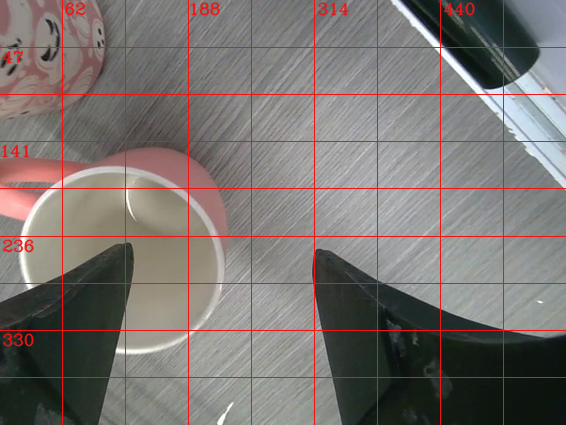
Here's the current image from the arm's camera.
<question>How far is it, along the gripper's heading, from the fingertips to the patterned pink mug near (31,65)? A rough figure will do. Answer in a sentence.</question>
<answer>It's 56 mm.</answer>
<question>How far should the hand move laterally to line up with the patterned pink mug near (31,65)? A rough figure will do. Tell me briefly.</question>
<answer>Probably 73 mm left.</answer>
